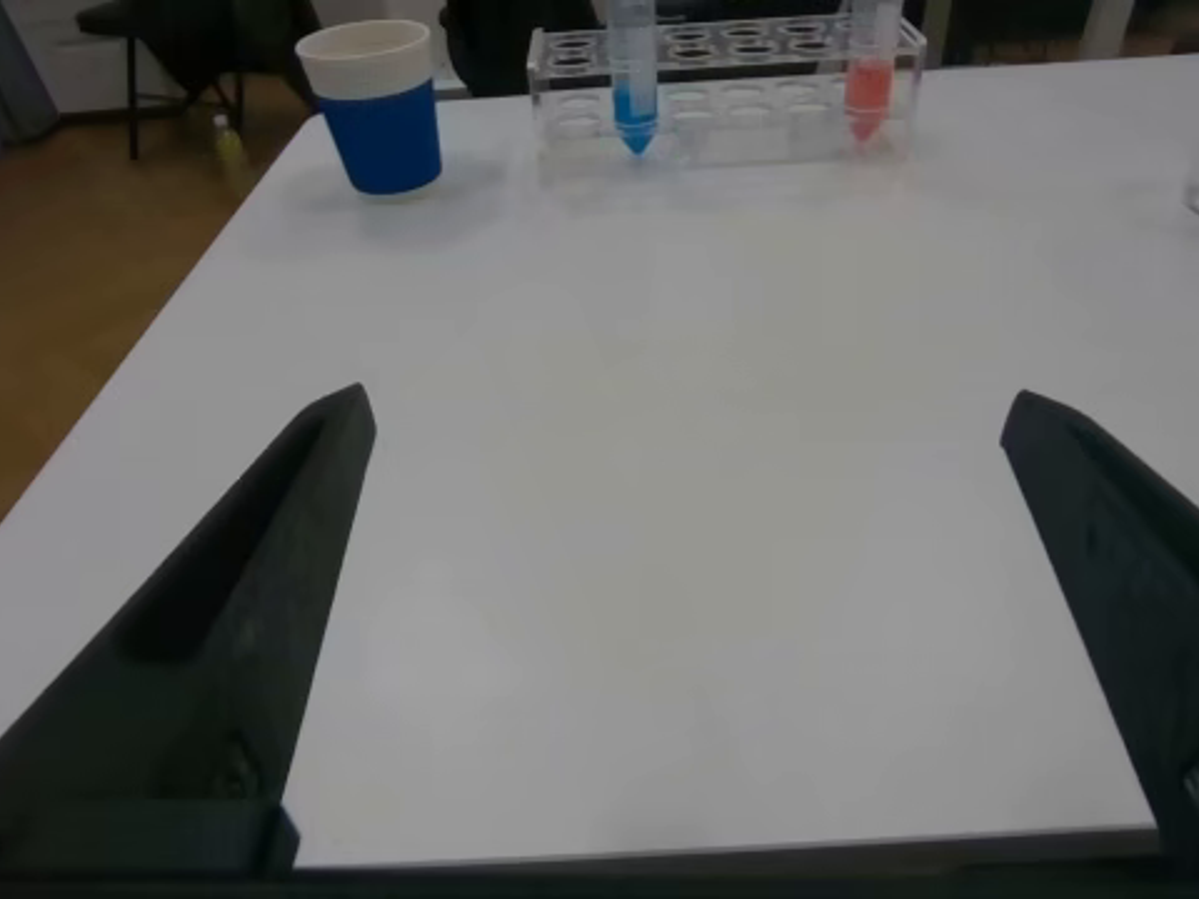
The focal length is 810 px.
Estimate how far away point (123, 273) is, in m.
1.958
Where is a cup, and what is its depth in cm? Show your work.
Location: (365, 58)
Edges: (322, 114), (434, 103)
Span in the image = √((434 - 322)² + (114 - 103)²) = 113 px
Actual span ≈ 6.5 cm
Depth = focal length × actual span / span in the image = 810 × 6.5 / 113 = 46.6 cm
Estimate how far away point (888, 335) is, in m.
0.375
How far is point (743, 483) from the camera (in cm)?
31.1
